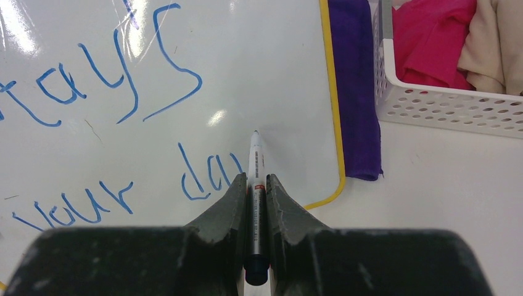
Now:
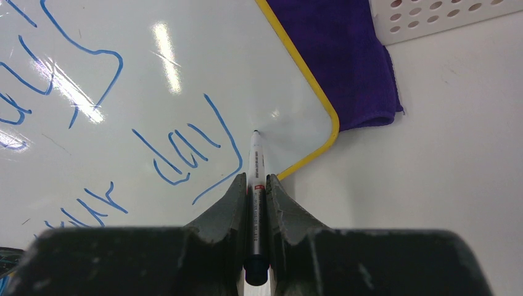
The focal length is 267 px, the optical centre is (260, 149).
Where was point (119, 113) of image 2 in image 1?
[175, 124]
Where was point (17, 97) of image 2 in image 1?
[79, 79]
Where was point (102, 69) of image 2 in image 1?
[180, 85]
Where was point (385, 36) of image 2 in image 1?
[382, 115]
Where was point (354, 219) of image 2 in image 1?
hidden
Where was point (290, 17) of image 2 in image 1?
hidden
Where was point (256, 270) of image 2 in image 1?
on the gripper
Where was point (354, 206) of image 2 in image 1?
hidden
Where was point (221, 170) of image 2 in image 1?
hidden
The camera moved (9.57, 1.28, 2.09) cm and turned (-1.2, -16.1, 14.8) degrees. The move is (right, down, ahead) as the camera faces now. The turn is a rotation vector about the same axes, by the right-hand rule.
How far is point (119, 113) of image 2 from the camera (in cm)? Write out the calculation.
Match in image 1: (175, 124)
Lens distortion: small
Corrected for the turn = (175, 124) rotated by (1.2, 16.1, -14.8) degrees = (248, 132)
Disparity in x = 248 - 119 = 129 px
Pixels from centre = 248 - 260 = -12 px
Depth = (focal length * move right - pixels from centre * move ahead) / disparity = (267 * 9.57 - (-12) * 2.09) / 129 = (2555.19 - (-25.08)) / 129 = 2580.27 / 129 = 20.0 cm
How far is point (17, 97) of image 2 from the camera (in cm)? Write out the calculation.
Match in image 1: (79, 79)
Lens distortion: small
Corrected for the turn = (79, 79) rotated by (1.2, 16.1, -14.8) degrees = (162, 116)
Disparity in x = 162 - 17 = 145 px
Pixels from centre = 162 - 260 = -98 px
Depth = (focal length * move right - pixels from centre * move ahead) / disparity = (267 * 9.57 - (-98) * 2.09) / 145 = (2555.19 - (-204.82)) / 145 = 2760.01 / 145 = 19.0 cm
